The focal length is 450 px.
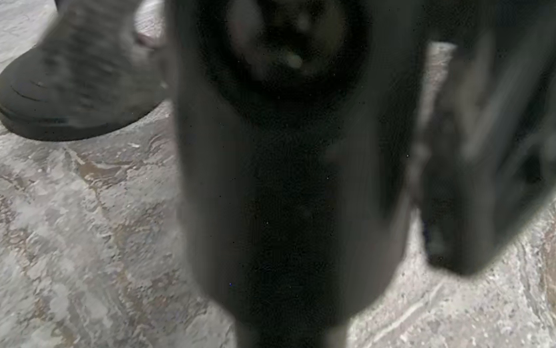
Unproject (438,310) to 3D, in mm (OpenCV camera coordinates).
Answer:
(68, 53, 191)

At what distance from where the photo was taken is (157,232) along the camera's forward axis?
22.3 centimetres

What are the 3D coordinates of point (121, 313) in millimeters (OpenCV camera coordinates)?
(-64, 53, 194)

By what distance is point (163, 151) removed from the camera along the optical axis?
10.48 inches

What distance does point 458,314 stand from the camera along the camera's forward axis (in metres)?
0.190

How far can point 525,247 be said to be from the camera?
0.213m

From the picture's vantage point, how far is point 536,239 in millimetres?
216

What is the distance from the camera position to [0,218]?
0.233m

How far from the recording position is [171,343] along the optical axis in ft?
0.605

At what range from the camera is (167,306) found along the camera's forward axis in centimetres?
19.6

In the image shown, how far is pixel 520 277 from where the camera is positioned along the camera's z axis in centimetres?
20.1
